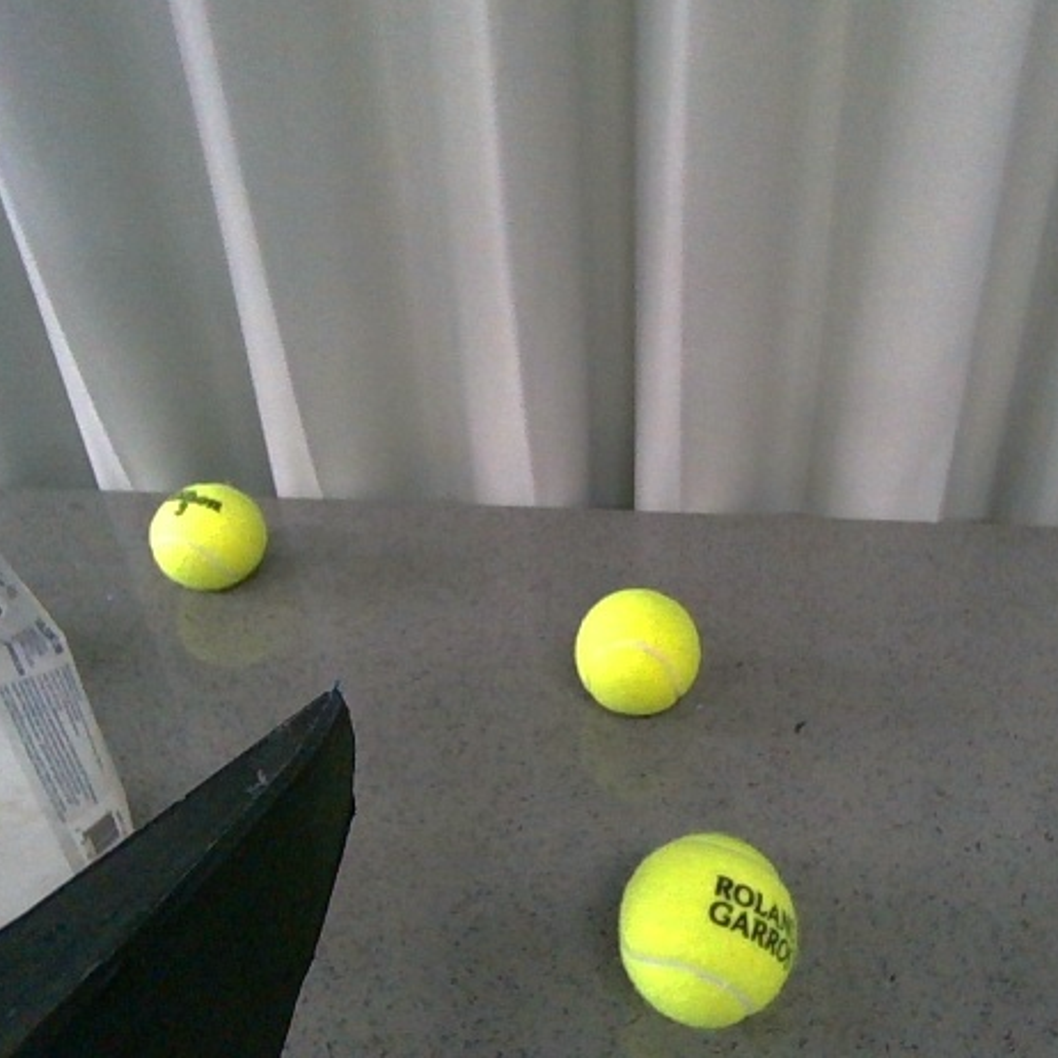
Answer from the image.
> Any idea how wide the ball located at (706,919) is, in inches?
2.6 in
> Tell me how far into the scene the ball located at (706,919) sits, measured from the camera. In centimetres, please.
32.7 cm
